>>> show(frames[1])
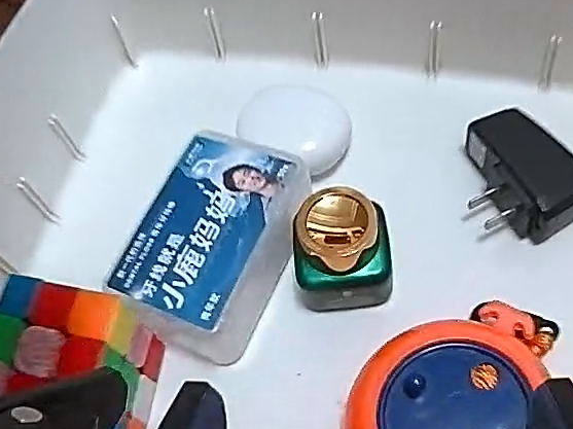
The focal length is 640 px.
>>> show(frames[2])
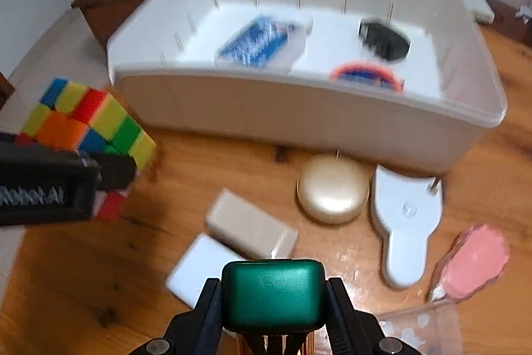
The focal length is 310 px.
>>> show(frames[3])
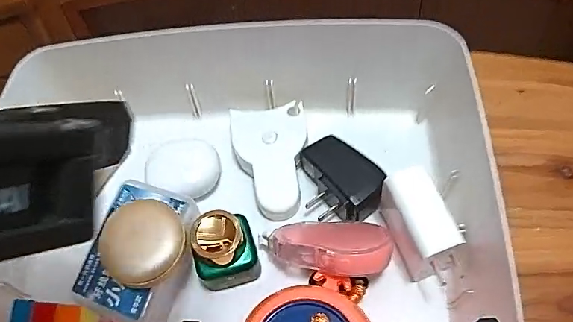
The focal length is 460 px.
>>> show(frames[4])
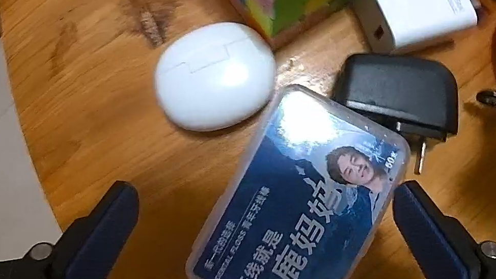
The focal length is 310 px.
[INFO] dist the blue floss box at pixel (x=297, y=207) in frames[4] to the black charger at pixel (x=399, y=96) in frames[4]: 6.2 cm.
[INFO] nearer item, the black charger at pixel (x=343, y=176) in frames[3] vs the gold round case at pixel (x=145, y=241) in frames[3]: The gold round case.
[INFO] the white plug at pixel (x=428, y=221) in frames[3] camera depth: 25.3 cm.
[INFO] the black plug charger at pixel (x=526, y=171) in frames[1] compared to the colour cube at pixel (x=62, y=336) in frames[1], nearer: The colour cube.
